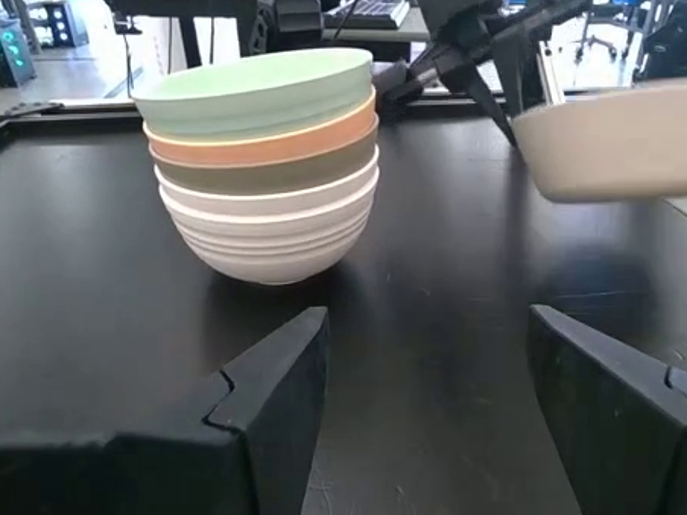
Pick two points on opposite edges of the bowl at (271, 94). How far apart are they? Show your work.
Actual span ≈ 13.4 cm
Edge pixels: (145, 119), (370, 74)
Apparent span = √((370 - 145)² + (119 - 74)²) = 229 px
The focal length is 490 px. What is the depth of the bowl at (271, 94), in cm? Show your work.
Depth = focal length · actual span / apparent span = 490 · 13.4 / 229 = 28.7 cm
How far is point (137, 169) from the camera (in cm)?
55.3
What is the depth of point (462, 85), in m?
0.395
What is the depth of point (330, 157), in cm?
30.0
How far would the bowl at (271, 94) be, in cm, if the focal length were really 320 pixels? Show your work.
Depth = focal length · actual span / apparent span = 320 · 13.4 / 229 = 18.7 cm
